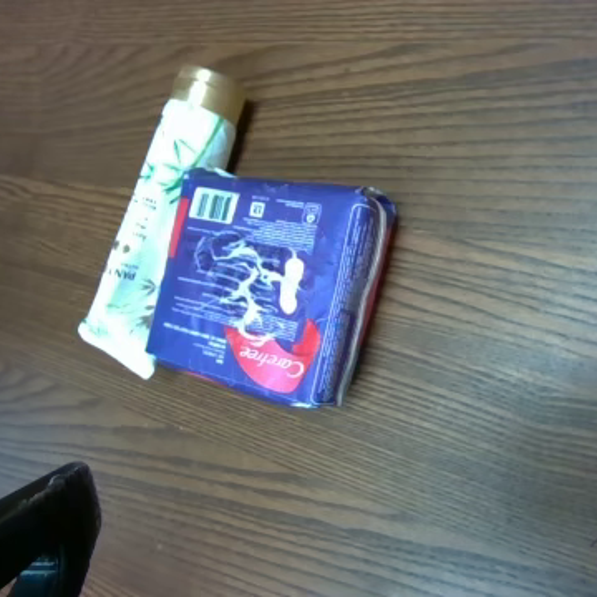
The depth at the small barcode is 314 millimetres.
The left-right offset of the blue packet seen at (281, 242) with respect to the end effector is 42 millimetres to the left.
Counting only the direction the gripper points, the white Pantene bottle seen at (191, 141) is ahead of the jaw tips by 285 millimetres.
To grasp the white Pantene bottle, the jaws have to slide left.
